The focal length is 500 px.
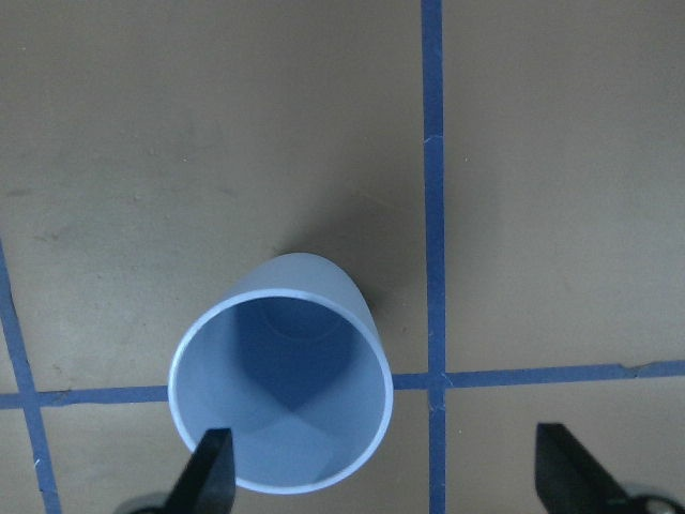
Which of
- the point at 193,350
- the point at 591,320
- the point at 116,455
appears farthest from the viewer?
the point at 116,455

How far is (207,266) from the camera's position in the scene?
0.27m

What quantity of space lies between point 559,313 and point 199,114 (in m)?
0.22

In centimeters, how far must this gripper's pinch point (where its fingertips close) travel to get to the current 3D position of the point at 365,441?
2.6

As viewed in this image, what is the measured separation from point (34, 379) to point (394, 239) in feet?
0.72

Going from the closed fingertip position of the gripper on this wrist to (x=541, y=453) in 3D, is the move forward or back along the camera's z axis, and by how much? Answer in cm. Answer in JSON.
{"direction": "back", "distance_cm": 2.0}

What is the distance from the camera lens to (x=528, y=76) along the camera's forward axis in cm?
24.6

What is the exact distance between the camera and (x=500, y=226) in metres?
0.26

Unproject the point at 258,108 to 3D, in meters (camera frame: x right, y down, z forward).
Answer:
(-0.043, -0.074, 0.249)

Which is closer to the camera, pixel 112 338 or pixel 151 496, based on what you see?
pixel 112 338

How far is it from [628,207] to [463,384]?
0.429 feet

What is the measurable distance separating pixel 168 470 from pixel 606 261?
0.918 feet

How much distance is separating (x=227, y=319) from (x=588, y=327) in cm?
19.6

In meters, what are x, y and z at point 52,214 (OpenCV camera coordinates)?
(-0.154, -0.022, 0.262)

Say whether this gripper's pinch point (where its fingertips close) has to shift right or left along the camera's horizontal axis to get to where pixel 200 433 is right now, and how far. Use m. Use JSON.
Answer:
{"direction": "left", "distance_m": 0.064}

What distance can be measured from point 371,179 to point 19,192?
7.24 inches

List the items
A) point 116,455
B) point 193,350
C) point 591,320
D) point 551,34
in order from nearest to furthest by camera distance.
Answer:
point 193,350 → point 551,34 → point 591,320 → point 116,455

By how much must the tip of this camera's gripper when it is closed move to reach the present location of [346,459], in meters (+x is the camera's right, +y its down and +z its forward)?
(-0.011, 0.018, 0.025)

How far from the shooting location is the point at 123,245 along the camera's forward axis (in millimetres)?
266

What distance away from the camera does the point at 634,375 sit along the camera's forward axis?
0.936 feet

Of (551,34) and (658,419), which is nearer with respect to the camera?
(551,34)

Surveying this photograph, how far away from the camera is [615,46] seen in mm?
242

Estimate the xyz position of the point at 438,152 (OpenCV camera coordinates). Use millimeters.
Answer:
(48, -53, 255)

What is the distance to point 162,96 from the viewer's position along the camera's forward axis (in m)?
0.25

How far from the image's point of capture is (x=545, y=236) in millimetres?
265

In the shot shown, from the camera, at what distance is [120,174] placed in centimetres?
25.7

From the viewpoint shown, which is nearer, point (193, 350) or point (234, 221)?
point (193, 350)
